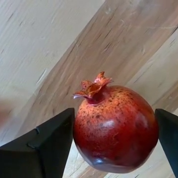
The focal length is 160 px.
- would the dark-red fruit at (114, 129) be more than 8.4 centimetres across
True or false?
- False.
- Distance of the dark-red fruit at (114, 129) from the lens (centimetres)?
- Around 7.4 centimetres.
